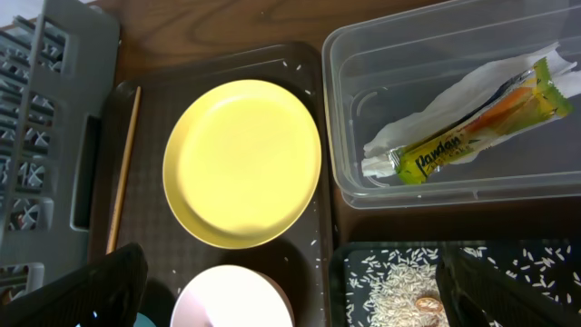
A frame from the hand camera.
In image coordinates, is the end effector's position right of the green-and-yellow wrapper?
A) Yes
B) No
B
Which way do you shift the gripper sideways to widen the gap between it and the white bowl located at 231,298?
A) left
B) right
B
